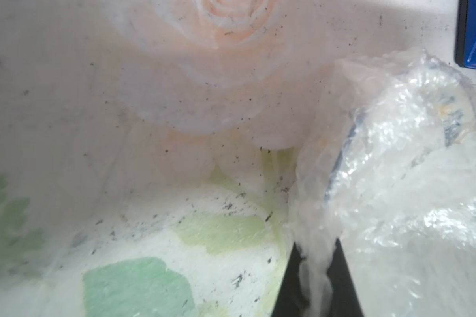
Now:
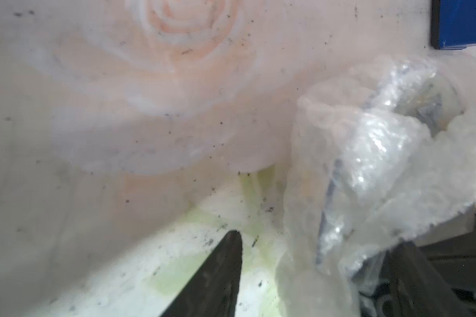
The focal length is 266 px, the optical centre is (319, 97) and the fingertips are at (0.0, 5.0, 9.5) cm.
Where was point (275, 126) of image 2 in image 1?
[297, 112]
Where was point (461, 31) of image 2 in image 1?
out of view
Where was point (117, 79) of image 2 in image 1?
[173, 47]
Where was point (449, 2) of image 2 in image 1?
out of view
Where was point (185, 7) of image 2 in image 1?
out of view
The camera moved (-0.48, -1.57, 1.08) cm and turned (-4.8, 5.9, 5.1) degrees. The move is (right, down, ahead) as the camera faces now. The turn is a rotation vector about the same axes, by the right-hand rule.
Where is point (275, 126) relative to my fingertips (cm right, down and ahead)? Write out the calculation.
Match in image 1: (297, 112)
Lens distortion: small
With the camera's turn undone = (297, 112) rotated by (4.8, -5.9, -5.1) degrees = (270, 93)
Disparity in y = 93 − 126 = -33 px
Pixels from centre = 93 − 97 = -4 px
Depth = (focal length × move down − pixels from centre × move ahead) / disparity = (266 × (-1.57) − (-4) × 1.08) / (-33) = (-417.62 − (-4.32)) / (-33) = -413.3 / (-33) = 12.5 cm
Right of the camera = (x − centre x) × depth / focal length = (275 − 319) × 12.5 / 266 = -2.1 cm
Down from the camera = (y − centre y) × depth / focal length = (126 − 97) × 12.5 / 266 = 1.4 cm
Offset = (right, down, depth) − fingertips = (-2.1, 1.4, 12.5) − (0.0, 5.0, 9.5) = (-2.1, -3.6, 3.0) cm
Is that point where the fingertips would close? no
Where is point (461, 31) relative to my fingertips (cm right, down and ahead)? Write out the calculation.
Match in image 1: out of view, so can't triangulate
Estimated depth ≈ 20.7 cm
Right of the camera ≈ 11.1 cm
Down from the camera ≈ -4.8 cm
Offset = (right, down, depth) − fingertips = (11.1, -4.8, 20.7) − (0.0, 5.0, 9.5) = (11.1, -9.8, 11.2) cm
Is that point where the fingertips would close? no
